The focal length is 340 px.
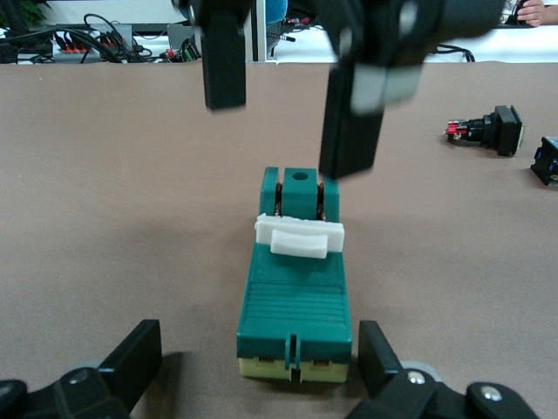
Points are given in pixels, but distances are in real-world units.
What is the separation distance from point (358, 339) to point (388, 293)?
0.125 feet

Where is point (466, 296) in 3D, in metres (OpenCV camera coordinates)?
(0.096, 0.043, 0.175)

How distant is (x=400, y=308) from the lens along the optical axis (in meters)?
0.168

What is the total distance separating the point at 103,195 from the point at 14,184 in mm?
82

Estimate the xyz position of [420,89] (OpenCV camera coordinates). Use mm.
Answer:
(205, -183, 496)

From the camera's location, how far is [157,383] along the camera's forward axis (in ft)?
0.449

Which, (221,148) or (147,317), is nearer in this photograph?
(147,317)

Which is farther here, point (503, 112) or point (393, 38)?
point (503, 112)

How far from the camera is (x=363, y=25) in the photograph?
4.26 inches

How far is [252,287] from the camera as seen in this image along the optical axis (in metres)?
0.139

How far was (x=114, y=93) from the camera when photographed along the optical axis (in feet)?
1.587

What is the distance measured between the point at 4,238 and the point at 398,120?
381 millimetres

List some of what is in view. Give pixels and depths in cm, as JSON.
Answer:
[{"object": "dark green load switch", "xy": [296, 288], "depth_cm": 13.8}]

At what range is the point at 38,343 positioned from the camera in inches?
5.99

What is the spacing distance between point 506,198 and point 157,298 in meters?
0.253

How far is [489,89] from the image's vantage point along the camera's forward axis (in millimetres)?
498

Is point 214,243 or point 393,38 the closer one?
point 393,38

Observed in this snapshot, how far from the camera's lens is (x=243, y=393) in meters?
0.134
